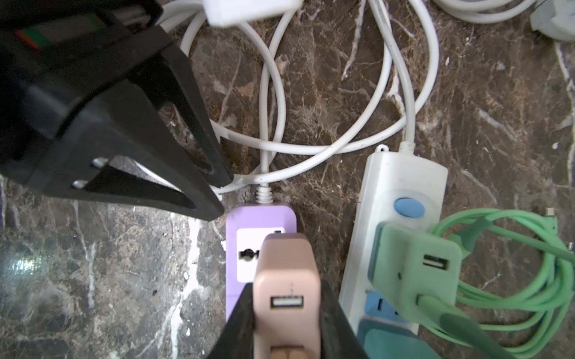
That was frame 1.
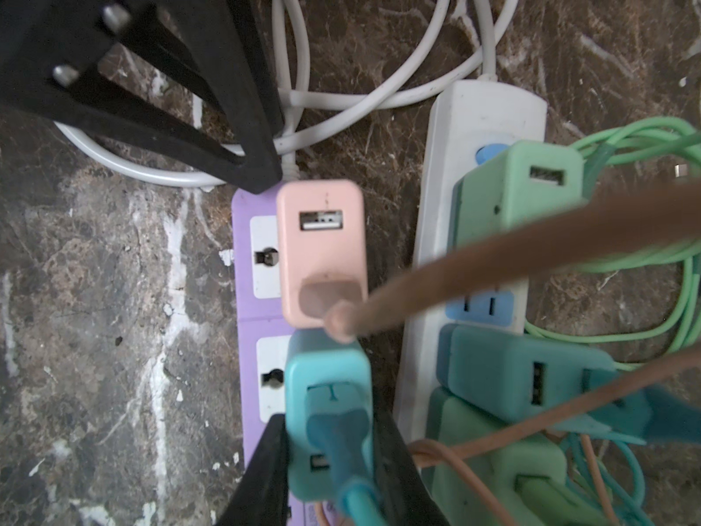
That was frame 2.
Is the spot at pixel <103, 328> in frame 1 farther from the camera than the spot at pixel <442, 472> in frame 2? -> Yes.
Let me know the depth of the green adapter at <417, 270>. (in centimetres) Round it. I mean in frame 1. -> 10
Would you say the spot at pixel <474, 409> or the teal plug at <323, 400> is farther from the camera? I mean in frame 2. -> spot at pixel <474, 409>
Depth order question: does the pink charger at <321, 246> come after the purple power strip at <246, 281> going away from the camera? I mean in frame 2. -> No.
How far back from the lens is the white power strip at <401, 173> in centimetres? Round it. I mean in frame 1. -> 14
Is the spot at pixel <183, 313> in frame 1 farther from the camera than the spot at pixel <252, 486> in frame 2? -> Yes.
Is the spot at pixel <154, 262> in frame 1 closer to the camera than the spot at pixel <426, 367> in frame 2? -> No.
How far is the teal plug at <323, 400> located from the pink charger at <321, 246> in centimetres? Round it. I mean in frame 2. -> 4
